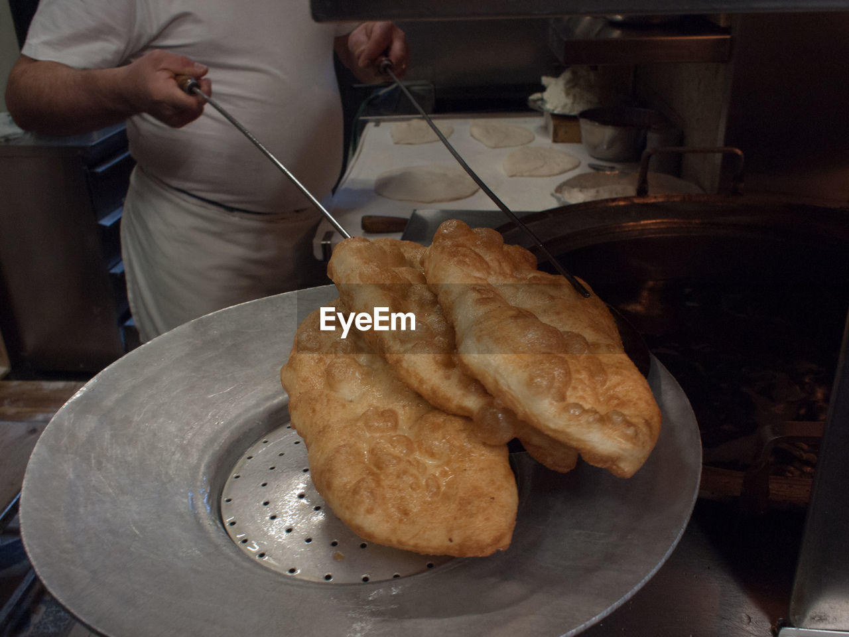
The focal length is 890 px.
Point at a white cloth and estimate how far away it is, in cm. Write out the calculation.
Position in the image: (207, 255)
Edges: (122, 253), (323, 263)
Size in pixels = sqrt((323 - 122)**2 + (263 - 253)**2) = 201 px
Actual size ~ 42.5 cm
Distance = focal length * actual size / size in pixels = 890 * 42.5 / 201 = 188.2 cm
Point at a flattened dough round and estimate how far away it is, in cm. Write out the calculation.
Position in the image: (425, 184)
Edges: (375, 184), (475, 184)
Size in pixels = 475 - 375 = 100 px
Actual size ~ 23.1 cm
Distance = focal length * actual size / size in pixels = 890 * 23.1 / 100 = 205.6 cm
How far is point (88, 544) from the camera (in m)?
0.722
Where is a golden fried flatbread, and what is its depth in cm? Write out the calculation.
Position in the image: (542, 348)
Edges: (435, 235), (646, 457)
Size in pixels = sqrt((646 - 435)**2 + (457 - 235)**2) = 306 px
Actual size ~ 24.6 cm
Distance = focal length * actual size / size in pixels = 890 * 24.6 / 306 = 71.5 cm
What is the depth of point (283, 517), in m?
0.817
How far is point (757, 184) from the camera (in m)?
1.657
